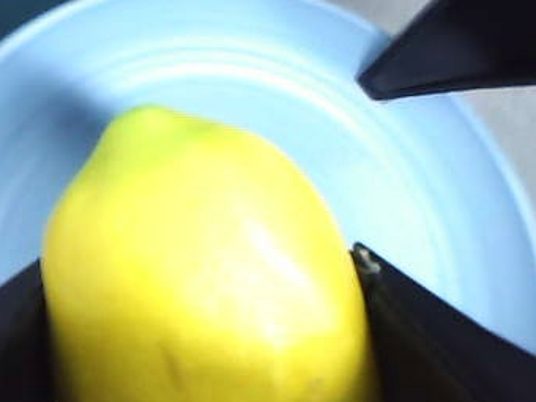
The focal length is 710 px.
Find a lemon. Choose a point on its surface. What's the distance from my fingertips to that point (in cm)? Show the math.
Where the fingertips would meet: at (210, 268), depth: about 13.3 cm
Lemon: at (205, 320), depth: about 9.3 cm
Forward = object depth - fingertip depth = 9.3 - 13.3 = -4.0 cm
Right of the fingertips: about -0.1 cm
Down from the fingertips: about -0.1 cm
Total distance = sqrt(forward^2 + right^2 + down^2) = sqrt((-4.0)^2 + (-0.1)^2 + (-0.1)^2) = 4.0 cm
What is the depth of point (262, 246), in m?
0.10
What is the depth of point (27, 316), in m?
0.10
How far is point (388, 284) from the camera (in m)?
0.11
